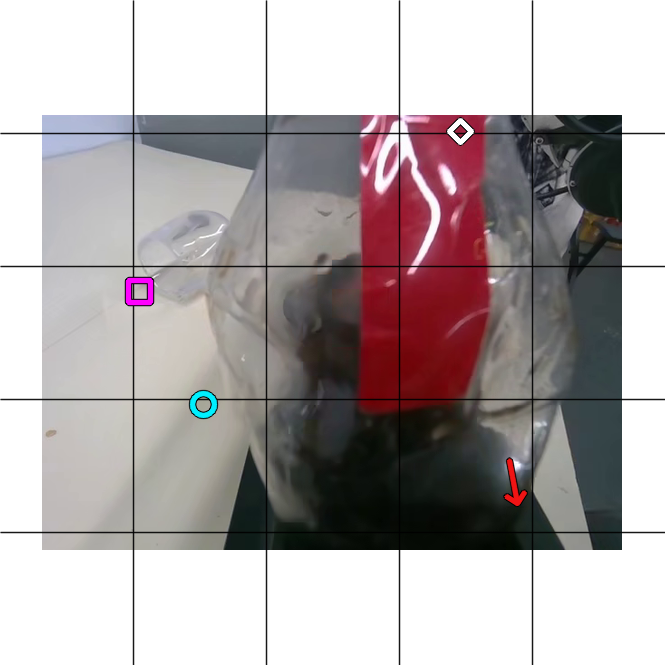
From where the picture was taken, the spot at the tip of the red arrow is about 7.7 centimetres away.
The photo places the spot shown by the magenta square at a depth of 33.4 centimetres.
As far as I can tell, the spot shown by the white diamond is 7.9 centimetres from the camera.
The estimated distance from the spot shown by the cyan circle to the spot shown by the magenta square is 15.6 centimetres.
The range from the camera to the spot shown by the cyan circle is 24.6 centimetres.
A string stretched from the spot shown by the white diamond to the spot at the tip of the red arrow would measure 8.4 centimetres.
